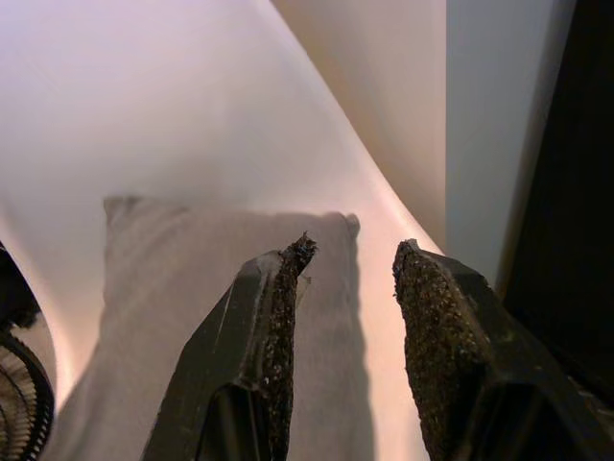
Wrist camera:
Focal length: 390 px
Operator: Looking at this photo, what's the depth of the pillow at (173,279)? Give it in cm.
Robot: 34.3
Operator: Looking at this photo, what's the depth of pixel (483,437)? Give it in cm.
Robot: 6.2
Operator: Looking at this photo, what's the depth of pixel (437,133)? Give it in cm.
Robot: 39.7
